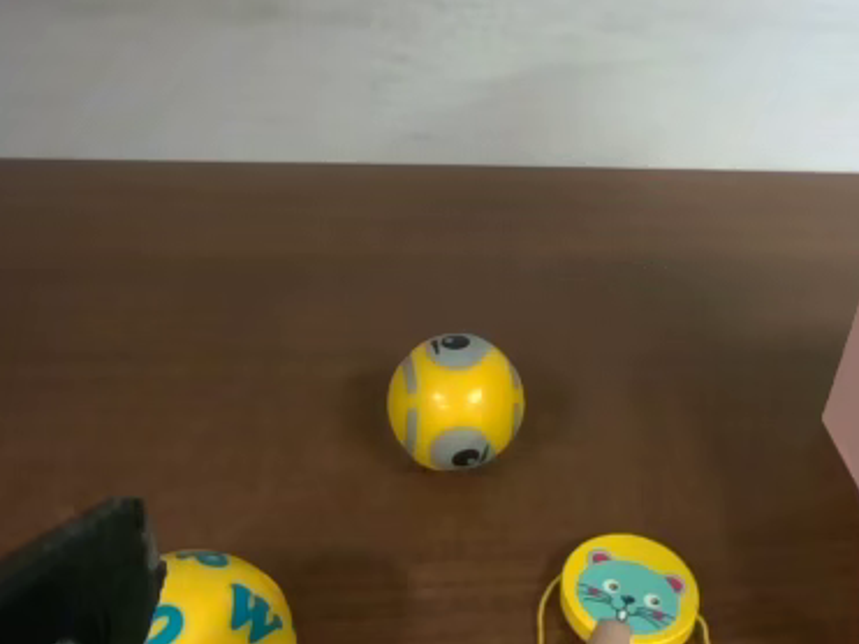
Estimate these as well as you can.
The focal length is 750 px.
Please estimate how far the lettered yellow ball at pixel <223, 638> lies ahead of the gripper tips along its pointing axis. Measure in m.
0.062 meters.

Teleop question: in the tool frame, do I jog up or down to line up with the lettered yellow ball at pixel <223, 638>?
To aim directly at the lettered yellow ball at pixel <223, 638>, the end effector must shift, in its own frame, down.

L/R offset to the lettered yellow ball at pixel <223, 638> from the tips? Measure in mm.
For the lettered yellow ball at pixel <223, 638>: 77 millimeters to the left.

